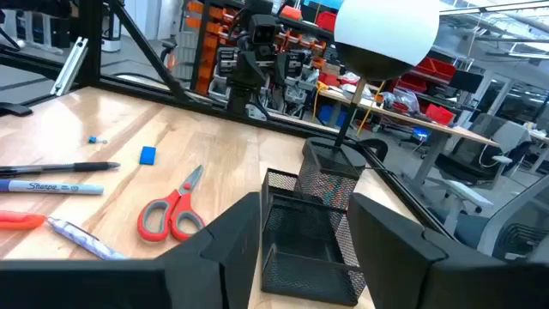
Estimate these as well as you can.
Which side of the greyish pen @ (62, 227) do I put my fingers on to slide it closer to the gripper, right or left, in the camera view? Left
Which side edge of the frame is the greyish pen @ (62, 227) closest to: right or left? Left
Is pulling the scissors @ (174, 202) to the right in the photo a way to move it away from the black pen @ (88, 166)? Yes
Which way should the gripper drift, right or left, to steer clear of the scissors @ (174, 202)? Right
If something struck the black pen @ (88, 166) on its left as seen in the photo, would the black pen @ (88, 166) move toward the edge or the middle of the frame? The middle
